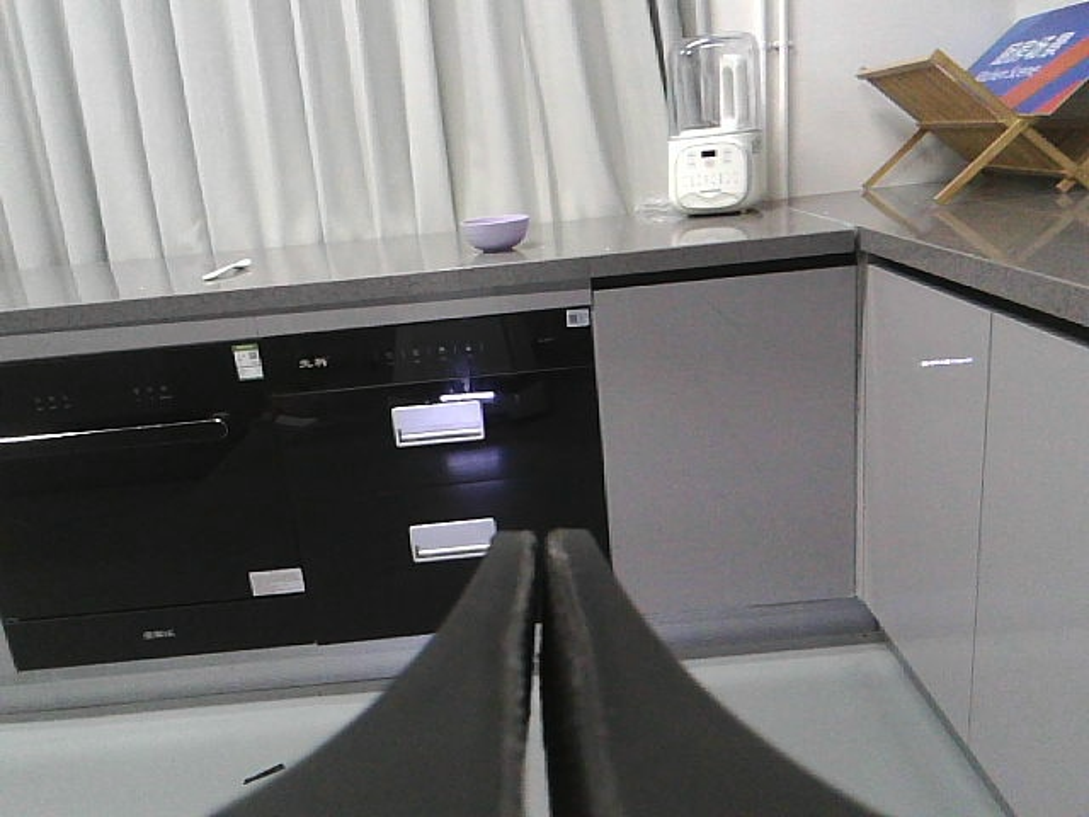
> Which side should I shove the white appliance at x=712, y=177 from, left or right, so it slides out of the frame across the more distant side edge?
right
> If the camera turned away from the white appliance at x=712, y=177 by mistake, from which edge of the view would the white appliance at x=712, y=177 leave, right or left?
right
